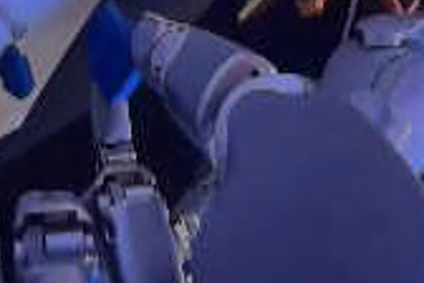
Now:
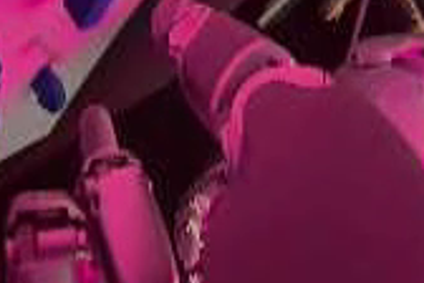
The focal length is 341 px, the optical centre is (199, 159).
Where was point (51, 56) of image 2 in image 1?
[15, 30]
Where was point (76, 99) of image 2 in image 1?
[49, 86]
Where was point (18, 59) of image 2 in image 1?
out of view
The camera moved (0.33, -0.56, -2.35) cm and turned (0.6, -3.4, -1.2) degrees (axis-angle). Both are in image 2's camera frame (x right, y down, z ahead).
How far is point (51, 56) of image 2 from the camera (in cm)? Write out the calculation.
Same point in image 1: (15, 30)
Lens distortion: too large to triangulate
Depth ≈ 21.7 cm
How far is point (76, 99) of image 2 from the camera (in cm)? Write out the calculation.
Same point in image 1: (49, 86)
Lens distortion: too large to triangulate
Depth ≈ 34.7 cm
